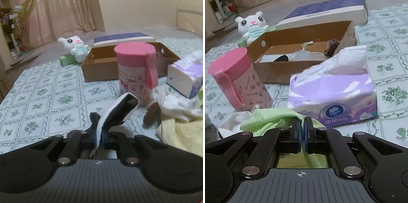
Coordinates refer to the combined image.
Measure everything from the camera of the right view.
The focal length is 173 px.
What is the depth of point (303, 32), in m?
0.557
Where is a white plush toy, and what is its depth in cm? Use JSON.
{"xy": [252, 25], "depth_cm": 66.0}
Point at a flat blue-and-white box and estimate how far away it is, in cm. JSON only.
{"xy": [329, 11], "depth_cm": 60.5}
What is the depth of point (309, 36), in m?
0.556
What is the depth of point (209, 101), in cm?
47.2
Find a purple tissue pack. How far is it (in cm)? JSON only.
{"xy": [334, 95], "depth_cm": 24.3}
